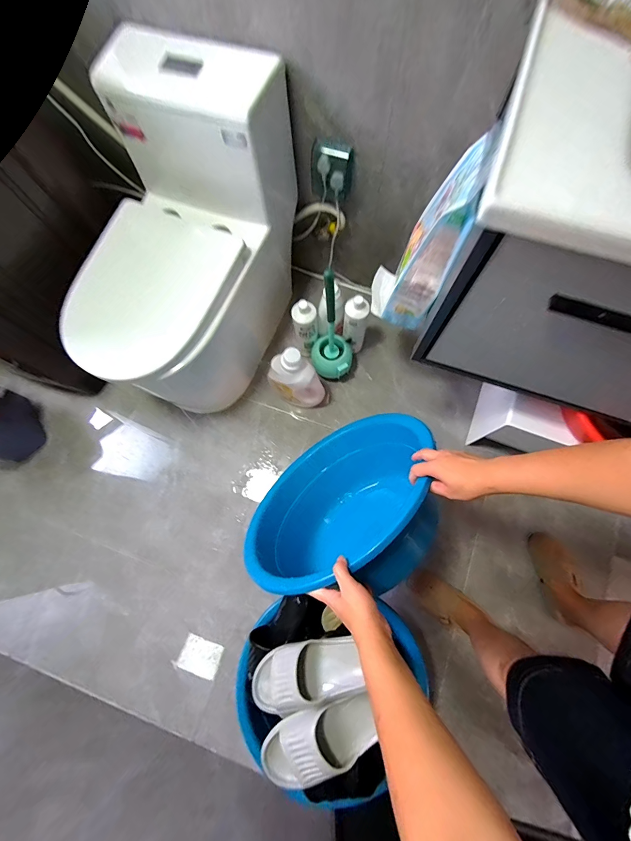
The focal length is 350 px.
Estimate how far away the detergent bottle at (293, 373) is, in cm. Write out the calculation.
Endpoints: (275, 355), (320, 406)
True span ≈ 21.0 cm
Apparent span = √((320 − 275)² + (406 − 355)²) = 68 px
Depth = focal length × true span / apparent span = 350 × 21.0 / 68 = 108.1 cm
